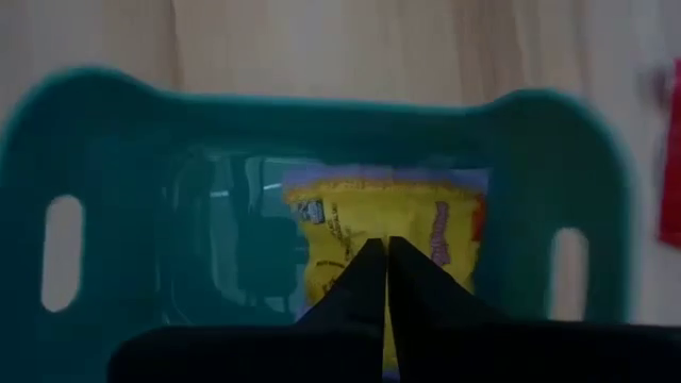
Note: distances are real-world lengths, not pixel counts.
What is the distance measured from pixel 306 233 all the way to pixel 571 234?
0.350 ft

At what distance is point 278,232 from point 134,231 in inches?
2.22

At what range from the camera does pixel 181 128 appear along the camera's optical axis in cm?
13.5

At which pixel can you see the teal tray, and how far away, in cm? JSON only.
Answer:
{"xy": [318, 117], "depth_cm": 12.9}

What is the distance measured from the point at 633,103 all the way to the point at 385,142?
0.101m

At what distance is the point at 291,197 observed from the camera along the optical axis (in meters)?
0.139

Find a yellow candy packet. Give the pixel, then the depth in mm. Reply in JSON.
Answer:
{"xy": [399, 213], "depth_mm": 134}

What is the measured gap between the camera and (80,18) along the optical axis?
0.148 m

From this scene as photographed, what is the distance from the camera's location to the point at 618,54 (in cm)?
13.8

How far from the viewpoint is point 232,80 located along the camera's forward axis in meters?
0.145

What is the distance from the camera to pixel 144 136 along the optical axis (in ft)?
0.432

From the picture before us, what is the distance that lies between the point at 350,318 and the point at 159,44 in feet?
0.477

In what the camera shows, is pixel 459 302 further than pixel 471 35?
No

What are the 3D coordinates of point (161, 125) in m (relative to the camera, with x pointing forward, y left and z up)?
(0.132, 0.070, 0.026)

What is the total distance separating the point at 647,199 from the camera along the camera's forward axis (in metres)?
0.137

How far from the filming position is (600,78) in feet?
0.453

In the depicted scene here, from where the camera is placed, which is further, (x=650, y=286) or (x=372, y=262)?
(x=650, y=286)

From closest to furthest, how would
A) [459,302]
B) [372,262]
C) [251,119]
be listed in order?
[459,302]
[372,262]
[251,119]

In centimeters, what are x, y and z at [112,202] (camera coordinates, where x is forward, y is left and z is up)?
(13.0, 8.7, -0.4)
